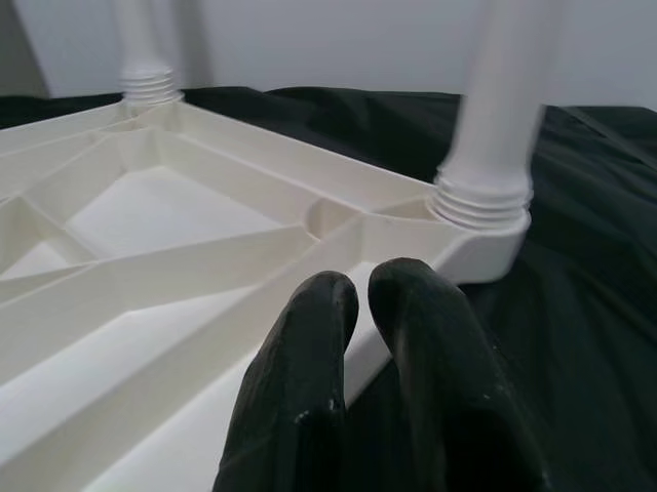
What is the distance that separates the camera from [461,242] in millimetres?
189

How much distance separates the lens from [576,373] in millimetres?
157

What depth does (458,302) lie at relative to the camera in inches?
3.01

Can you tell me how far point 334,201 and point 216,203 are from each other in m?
0.107

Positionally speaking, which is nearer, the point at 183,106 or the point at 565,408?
the point at 565,408

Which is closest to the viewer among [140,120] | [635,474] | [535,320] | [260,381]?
[260,381]

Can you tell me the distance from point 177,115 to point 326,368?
326 mm

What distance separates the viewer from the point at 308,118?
39.7 cm

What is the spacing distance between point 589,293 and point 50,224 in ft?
0.991

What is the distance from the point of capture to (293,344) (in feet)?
0.212

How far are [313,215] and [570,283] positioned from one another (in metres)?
0.142

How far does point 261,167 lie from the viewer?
0.292 metres

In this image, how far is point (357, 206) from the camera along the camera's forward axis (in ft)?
0.781

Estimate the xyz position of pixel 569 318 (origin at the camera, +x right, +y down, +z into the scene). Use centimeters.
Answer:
(10.7, 3.4, 18.3)

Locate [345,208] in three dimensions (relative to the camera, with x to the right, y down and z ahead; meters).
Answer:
(0.009, -0.018, 0.232)

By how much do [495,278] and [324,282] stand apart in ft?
0.451

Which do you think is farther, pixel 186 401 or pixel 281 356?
pixel 186 401

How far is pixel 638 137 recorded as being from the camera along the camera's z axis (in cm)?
38.6

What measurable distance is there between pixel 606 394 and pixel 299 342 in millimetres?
142

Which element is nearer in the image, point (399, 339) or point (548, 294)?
point (399, 339)

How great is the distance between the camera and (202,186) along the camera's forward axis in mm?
320

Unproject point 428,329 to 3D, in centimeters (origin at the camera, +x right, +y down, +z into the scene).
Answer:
(1.6, 1.5, 6.8)

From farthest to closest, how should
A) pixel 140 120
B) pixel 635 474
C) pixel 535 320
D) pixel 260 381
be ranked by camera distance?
pixel 140 120
pixel 535 320
pixel 635 474
pixel 260 381
